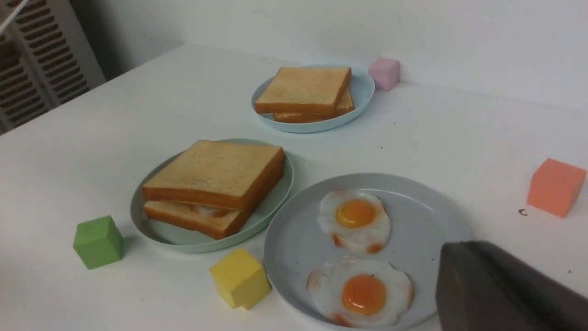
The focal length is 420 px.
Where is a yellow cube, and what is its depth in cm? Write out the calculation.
Pixel: (237, 272)
Edges: (223, 258), (257, 301)
Apparent span = sqrt((257 - 223)^2 + (301 - 258)^2) = 55 px
True span ≈ 4.9 cm
Depth = focal length * true span / apparent span = 420 * 4.9 / 55 = 37.4 cm
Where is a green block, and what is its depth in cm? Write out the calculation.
Pixel: (98, 238)
Edges: (91, 220), (105, 264)
Apparent span = sqrt((105 - 91)^2 + (264 - 220)^2) = 46 px
True span ≈ 4.8 cm
Depth = focal length * true span / apparent span = 420 * 4.8 / 46 = 43.8 cm
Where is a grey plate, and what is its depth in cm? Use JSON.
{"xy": [429, 223], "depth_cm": 41.3}
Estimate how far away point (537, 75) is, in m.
0.534
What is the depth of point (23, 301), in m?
0.417
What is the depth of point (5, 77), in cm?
91.1
